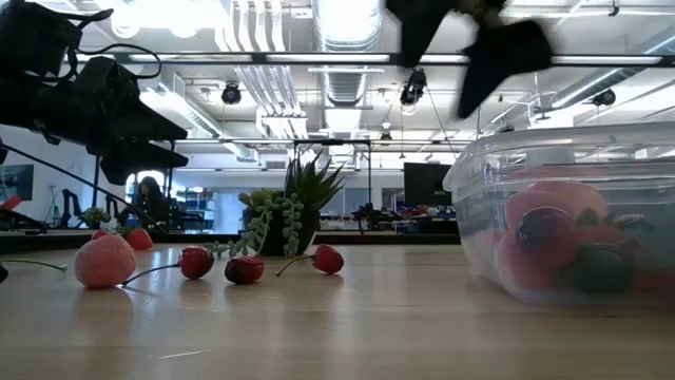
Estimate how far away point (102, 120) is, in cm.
38.2
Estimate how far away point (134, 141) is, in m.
0.447
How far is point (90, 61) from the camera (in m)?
0.333
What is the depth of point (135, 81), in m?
0.441
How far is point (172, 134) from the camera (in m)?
0.395
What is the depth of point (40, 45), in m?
0.371
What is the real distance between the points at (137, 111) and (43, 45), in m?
0.118
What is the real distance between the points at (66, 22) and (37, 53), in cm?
4.9
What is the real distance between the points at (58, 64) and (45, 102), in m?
0.059
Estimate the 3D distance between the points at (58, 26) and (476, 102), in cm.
44.6
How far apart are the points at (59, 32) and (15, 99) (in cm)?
8.9
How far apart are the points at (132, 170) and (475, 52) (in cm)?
41.6
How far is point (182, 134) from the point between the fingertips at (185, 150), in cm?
3.3
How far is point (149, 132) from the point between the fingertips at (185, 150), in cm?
5.6
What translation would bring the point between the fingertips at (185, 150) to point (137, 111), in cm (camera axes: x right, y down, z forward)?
-3.2, -3.8, -4.7
